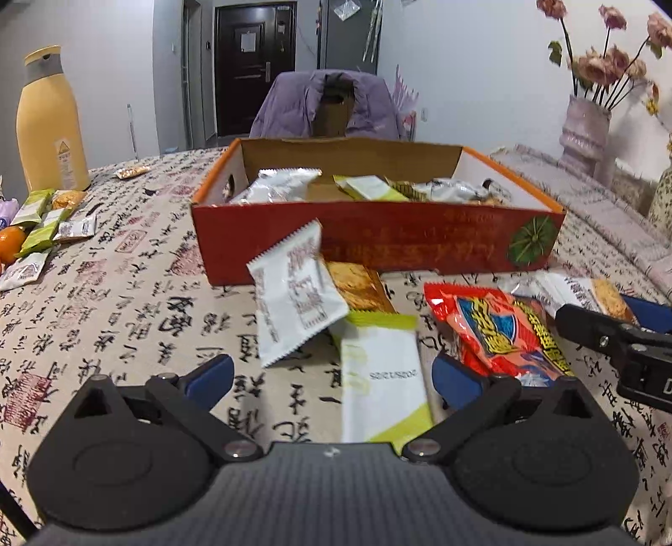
Give the depth of the red cardboard box at (378,238) relative to the camera. -> 8.9 inches
Is it the case that point (498,254) lies farther from the camera than the purple jacket at (290,105)? Return a boolean. -> false
How far does point (99,154) lie from the point of view of this shot? -> 81.9 inches
What's the range from the camera to point (376,434)? -> 5.0 inches
Check whether the distance from the camera to point (233,217) is below 10 inches. Return a boolean. -> true
